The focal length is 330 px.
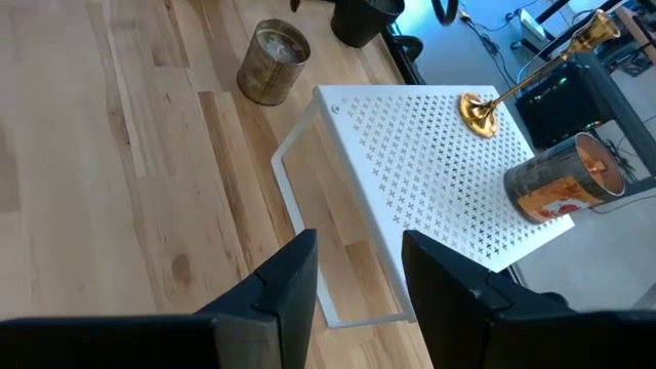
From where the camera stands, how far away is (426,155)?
35.6 centimetres

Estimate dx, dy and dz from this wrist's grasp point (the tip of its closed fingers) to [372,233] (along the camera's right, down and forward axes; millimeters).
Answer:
(23, 25, 184)

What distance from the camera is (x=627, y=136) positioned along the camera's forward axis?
223.4 cm

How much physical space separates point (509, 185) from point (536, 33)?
371.3cm

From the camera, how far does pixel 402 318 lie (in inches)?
11.02

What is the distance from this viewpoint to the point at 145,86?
402mm

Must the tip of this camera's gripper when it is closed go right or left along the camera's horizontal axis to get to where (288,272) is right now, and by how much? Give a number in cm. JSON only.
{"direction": "left", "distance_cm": 2.1}

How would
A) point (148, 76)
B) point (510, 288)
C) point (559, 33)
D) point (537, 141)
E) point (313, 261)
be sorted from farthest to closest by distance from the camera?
point (559, 33)
point (537, 141)
point (148, 76)
point (313, 261)
point (510, 288)

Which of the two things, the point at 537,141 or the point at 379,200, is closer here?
the point at 379,200

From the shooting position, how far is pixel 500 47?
10.034 ft

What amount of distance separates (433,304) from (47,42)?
48.8cm

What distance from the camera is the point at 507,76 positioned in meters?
2.887

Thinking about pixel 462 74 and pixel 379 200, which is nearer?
pixel 379 200

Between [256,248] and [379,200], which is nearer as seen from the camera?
[379,200]

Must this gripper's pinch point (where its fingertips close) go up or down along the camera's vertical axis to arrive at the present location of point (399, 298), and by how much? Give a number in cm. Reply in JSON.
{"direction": "down", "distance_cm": 7.7}

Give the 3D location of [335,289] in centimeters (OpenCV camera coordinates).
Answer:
(0.1, 13.1, 41.2)

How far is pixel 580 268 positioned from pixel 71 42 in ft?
9.112

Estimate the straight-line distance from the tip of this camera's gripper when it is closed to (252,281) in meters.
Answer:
0.049

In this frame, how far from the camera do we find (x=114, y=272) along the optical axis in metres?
0.312

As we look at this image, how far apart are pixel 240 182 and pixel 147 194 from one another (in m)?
0.103

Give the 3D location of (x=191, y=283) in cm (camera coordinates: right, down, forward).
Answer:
(-14.8, 10.2, 33.9)

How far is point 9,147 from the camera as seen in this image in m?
0.313

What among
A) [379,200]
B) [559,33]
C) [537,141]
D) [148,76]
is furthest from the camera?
[559,33]

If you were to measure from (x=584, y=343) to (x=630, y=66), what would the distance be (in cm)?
353.1

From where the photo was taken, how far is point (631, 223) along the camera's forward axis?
2.830 m

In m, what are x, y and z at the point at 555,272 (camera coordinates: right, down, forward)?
(1.379, 0.551, 2.060)

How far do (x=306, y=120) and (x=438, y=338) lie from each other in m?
0.300
